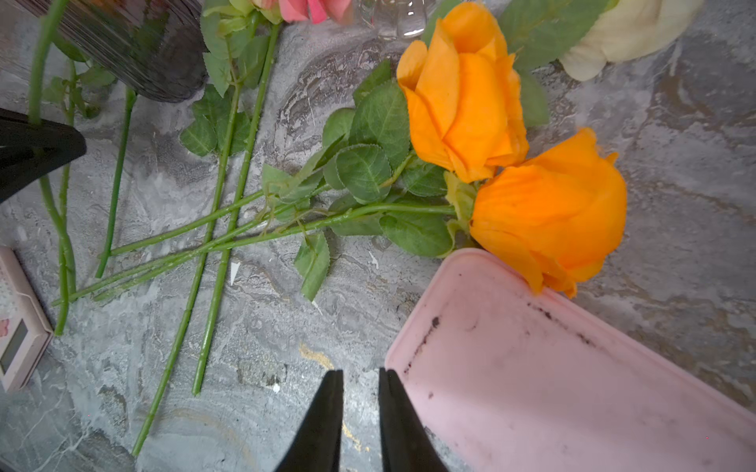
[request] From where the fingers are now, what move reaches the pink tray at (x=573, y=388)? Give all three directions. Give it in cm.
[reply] 9.5 cm right, 2.5 cm down and 1.6 cm forward in the hand's frame.
